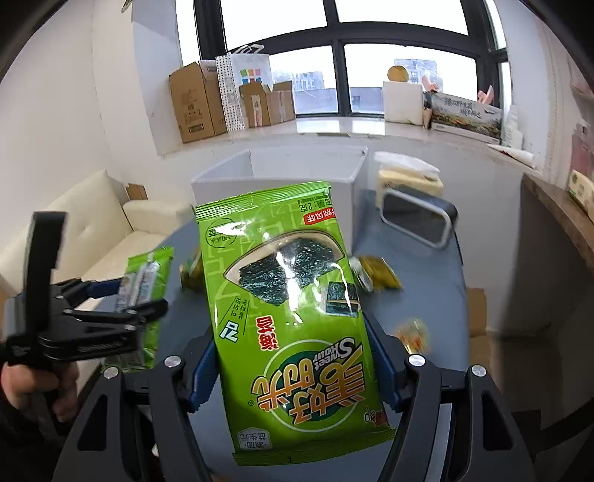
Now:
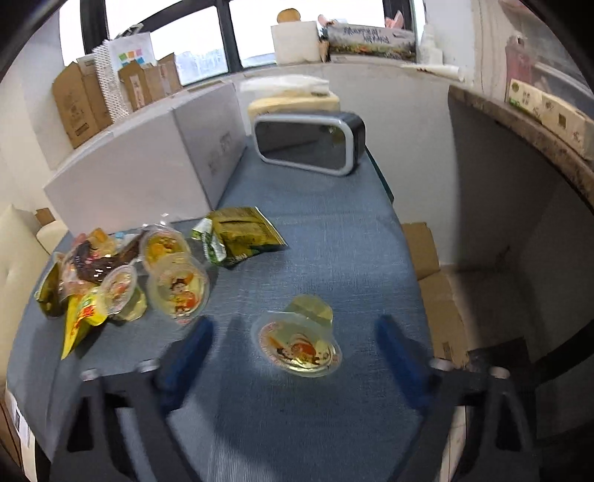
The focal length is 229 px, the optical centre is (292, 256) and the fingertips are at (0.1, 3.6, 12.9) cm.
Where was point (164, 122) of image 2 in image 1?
[341, 187]
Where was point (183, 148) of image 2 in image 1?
[351, 208]
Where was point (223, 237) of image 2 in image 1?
[372, 275]
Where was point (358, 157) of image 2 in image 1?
[449, 237]
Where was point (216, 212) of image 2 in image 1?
[362, 256]
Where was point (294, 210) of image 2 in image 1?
[405, 267]
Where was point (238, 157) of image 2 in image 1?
[364, 210]
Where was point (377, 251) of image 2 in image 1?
[450, 305]
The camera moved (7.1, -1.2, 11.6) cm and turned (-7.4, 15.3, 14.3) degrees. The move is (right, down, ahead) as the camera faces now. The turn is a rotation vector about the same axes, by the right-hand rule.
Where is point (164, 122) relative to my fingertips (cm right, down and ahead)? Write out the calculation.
Same point in image 1: (341, 187)
Lens distortion: too large to triangulate
Depth by eye ≈ 14.3 cm
Right of the camera ≈ -10.7 cm
Down from the camera ≈ -11.2 cm
Offset = (right, down, depth) - fingertips = (-10.7, -11.2, 14.3) - (0.1, 3.6, 12.9) = (-10.8, -14.8, 1.4) cm
Would the fingertips close on that exact spot? no
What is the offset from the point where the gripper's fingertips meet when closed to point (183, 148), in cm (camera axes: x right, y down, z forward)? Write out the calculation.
Same point in image 1: (351, 208)
Lens distortion: too large to triangulate
Depth by eye ≈ 16.6 cm
Right of the camera ≈ -9.5 cm
Down from the camera ≈ -9.3 cm
Offset = (right, down, depth) - fingertips = (-9.5, -9.3, 16.6) - (0.1, 3.6, 12.9) = (-9.6, -12.9, 3.7) cm
Would the fingertips close on that exact spot? no
